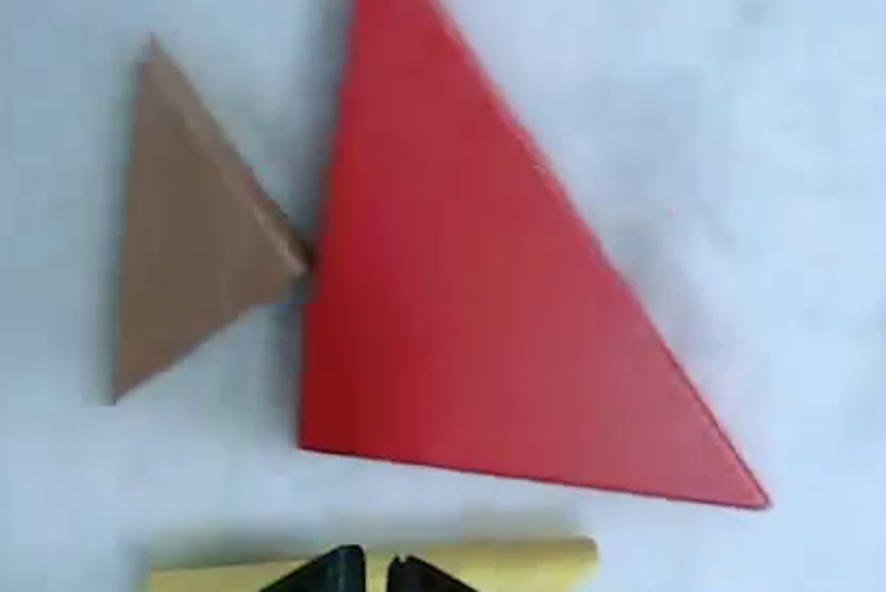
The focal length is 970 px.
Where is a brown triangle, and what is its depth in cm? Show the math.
Location: (188, 227)
Edge pixels: (121, 218), (299, 230)
Span in the image = √((299 - 121)² + (230 - 218)²) = 178 px
True span ≈ 2.2 cm
Distance = focal length · true span / span in the image = 970 · 2.2 / 178 = 12.0 cm
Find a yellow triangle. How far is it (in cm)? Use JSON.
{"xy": [499, 565], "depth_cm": 13.8}
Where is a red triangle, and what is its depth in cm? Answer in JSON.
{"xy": [469, 304], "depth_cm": 12.3}
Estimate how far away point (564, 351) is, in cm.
12.5
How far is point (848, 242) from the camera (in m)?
0.124
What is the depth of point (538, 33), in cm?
11.8
